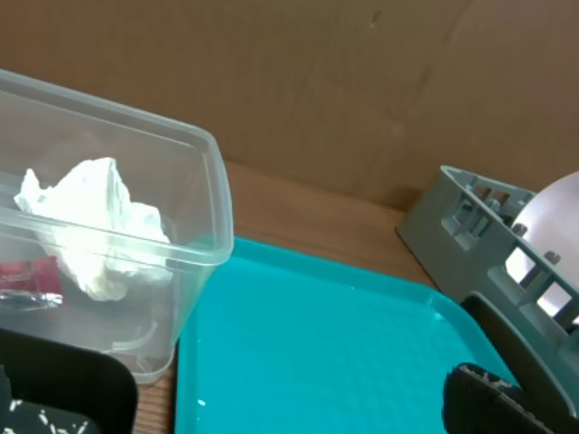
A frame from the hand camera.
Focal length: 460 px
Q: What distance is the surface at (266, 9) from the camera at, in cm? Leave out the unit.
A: 53.0
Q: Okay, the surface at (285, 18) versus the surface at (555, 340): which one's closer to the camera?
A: surface at (555, 340)
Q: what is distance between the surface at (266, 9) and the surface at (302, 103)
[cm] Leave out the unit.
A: 12.5
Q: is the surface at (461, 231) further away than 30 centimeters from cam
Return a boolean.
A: true
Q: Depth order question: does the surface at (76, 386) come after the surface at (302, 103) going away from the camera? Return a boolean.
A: false
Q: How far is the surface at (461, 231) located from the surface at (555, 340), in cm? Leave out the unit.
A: 15.8
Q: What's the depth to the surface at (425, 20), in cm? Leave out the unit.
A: 57.3
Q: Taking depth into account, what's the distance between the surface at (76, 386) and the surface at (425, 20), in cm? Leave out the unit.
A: 54.8
